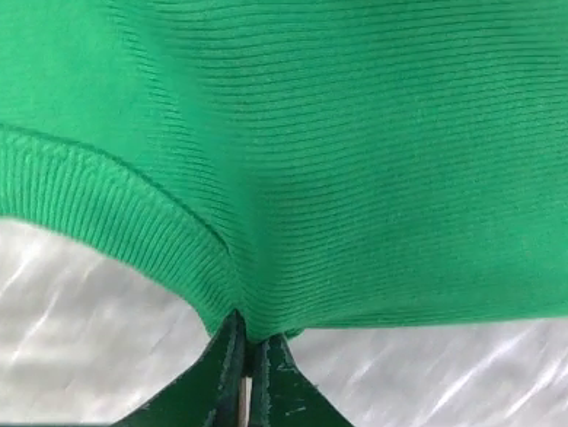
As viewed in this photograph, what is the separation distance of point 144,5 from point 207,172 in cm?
3.9

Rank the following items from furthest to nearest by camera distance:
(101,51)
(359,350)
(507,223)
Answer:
(359,350) > (507,223) > (101,51)

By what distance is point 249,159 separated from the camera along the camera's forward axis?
0.447 feet

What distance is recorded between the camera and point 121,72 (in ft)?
0.42

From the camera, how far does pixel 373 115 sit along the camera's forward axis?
0.14 m

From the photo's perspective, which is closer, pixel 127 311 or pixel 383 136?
pixel 383 136

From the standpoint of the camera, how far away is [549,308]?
167 millimetres

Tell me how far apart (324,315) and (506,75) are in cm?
7.6

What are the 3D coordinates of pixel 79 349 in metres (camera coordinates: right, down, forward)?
(-0.061, 0.040, 0.165)

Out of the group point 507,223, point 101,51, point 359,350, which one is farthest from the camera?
point 359,350

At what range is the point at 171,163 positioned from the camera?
0.454 feet

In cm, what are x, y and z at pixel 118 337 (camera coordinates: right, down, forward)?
(-4.9, 3.7, 16.5)

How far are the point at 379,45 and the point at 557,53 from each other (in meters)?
0.04

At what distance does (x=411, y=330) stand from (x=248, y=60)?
10.0 cm

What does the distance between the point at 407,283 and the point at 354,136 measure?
0.04 meters

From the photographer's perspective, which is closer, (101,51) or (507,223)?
(101,51)

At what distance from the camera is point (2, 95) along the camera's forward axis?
126 millimetres

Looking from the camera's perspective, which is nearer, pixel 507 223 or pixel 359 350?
pixel 507 223

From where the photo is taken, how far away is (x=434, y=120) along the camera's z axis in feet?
0.46

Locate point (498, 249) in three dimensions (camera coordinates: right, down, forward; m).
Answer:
(0.058, 0.010, 0.155)

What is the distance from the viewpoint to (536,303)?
166 millimetres

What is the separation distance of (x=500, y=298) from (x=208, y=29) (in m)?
0.11

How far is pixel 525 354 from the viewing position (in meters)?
0.19
